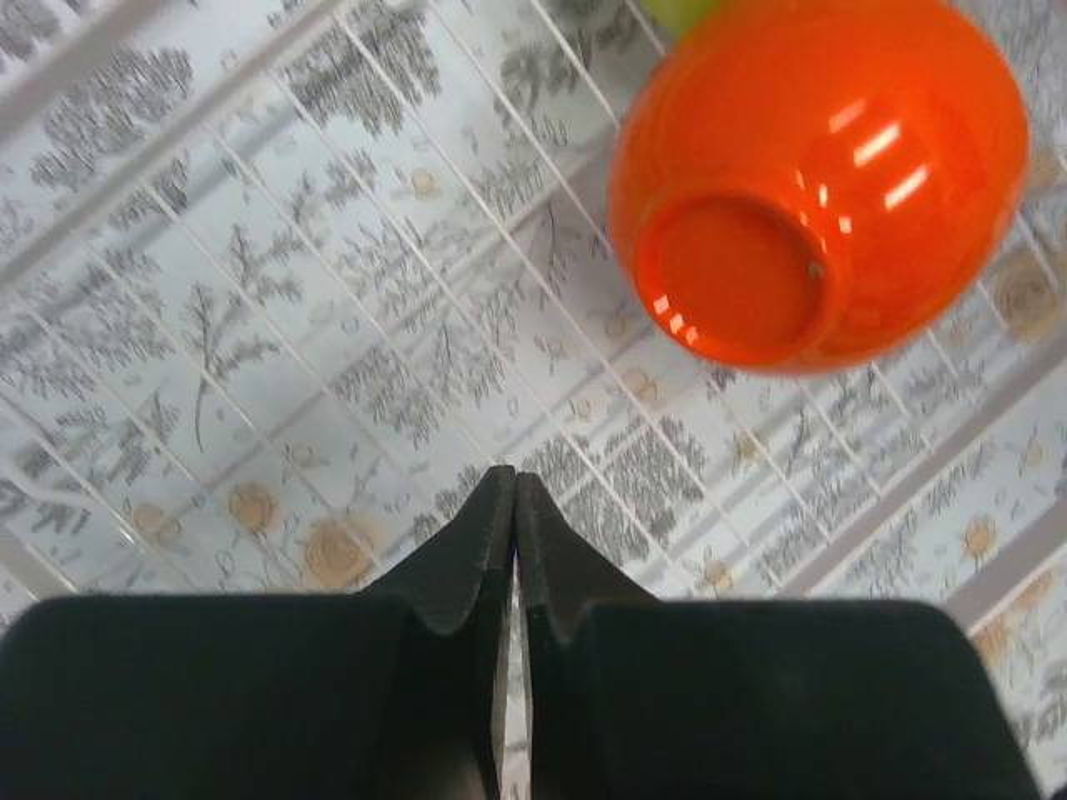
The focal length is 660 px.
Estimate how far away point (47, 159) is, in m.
0.231
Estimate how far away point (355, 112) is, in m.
0.245
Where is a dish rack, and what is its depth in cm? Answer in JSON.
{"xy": [312, 287], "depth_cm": 25.2}
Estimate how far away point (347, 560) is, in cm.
26.9
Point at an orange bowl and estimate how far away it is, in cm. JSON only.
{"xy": [817, 182], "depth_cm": 14.3}
